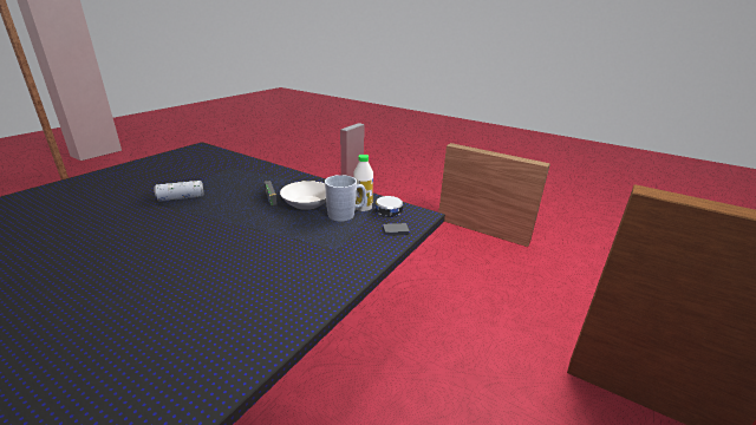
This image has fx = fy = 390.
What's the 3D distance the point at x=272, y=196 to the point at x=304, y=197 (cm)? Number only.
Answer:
10.8
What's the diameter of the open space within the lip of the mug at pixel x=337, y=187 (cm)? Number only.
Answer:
8.5
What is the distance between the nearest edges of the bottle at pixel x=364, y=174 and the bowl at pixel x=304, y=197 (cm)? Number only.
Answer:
6.8
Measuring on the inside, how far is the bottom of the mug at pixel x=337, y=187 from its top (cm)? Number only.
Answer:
10.7
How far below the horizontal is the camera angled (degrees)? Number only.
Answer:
27
